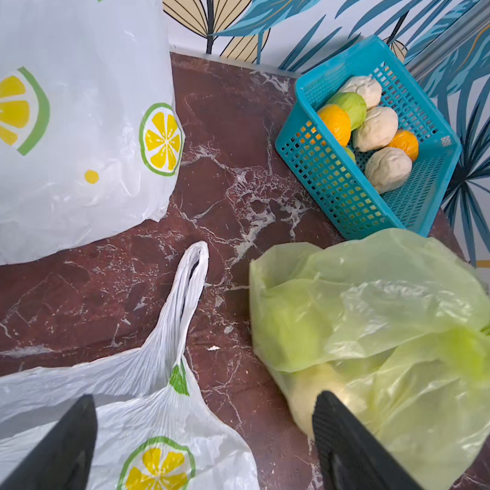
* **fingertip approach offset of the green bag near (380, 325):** 0.14 metres
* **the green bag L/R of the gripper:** right
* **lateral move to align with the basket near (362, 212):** right 0.22 metres
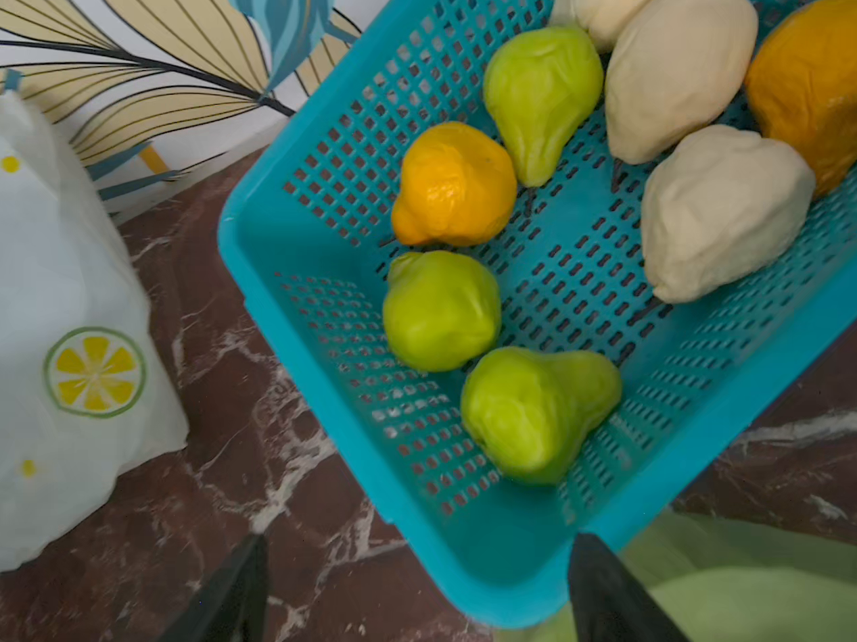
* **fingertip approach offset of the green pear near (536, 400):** 0.12 metres
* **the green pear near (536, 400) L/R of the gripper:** right
